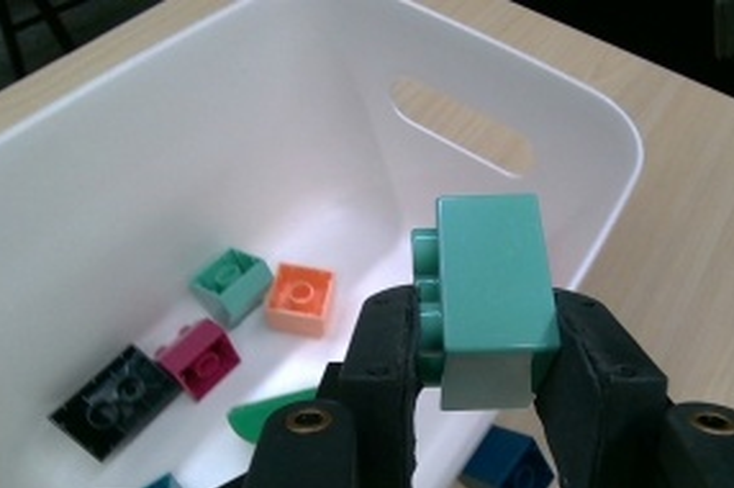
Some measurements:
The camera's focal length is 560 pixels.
Compared with the mint toy brick at <232, 283>, the mint-green brick at <488, 324> is, in distance from the camera, closer.
Which way the mint-green brick at <488, 324> moves to reach the mint toy brick at <232, 283>, left or right in the image: left.
For the mint-green brick at <488, 324> to get to the white bin at <239, 142>, it must be dragged across the image to the left.
The answer for where the white bin at <239, 142> is vertically in the image relative to the mint-green brick at <488, 324> is up.
